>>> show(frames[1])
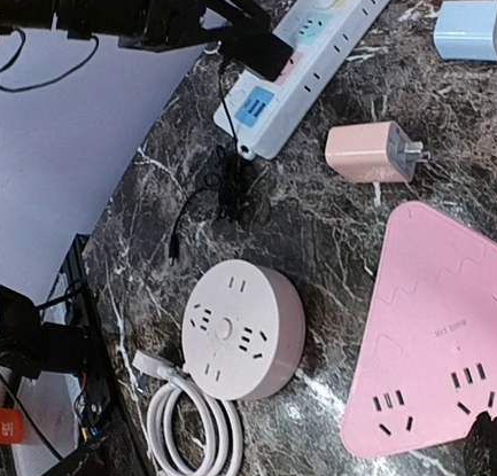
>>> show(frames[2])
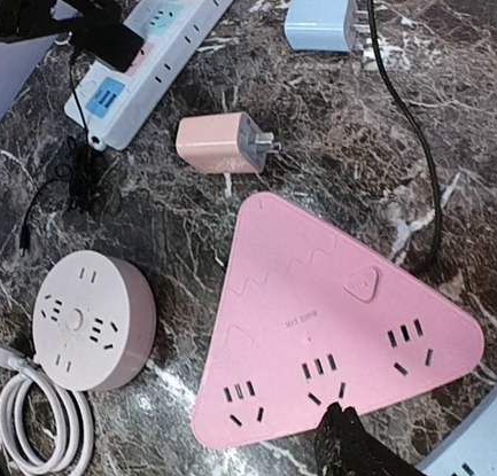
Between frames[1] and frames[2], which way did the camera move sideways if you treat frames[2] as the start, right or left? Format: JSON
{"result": "left"}
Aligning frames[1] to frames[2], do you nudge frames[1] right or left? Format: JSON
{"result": "left"}
